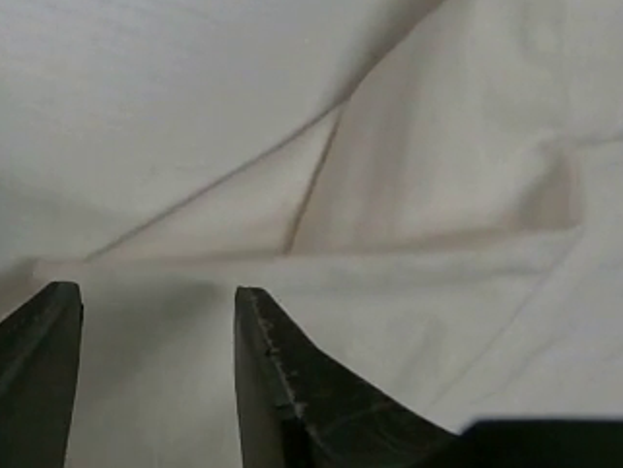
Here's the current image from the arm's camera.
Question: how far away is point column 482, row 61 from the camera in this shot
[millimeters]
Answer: Close to 197 millimeters.

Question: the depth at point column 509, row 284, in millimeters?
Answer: 199 millimeters or so.

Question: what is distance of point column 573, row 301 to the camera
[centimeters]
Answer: Somewhere near 26.6 centimeters.

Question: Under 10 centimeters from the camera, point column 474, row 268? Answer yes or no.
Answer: No

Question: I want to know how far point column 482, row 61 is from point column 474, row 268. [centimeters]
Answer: I get 5.1 centimeters.

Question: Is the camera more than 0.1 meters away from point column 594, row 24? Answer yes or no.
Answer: Yes

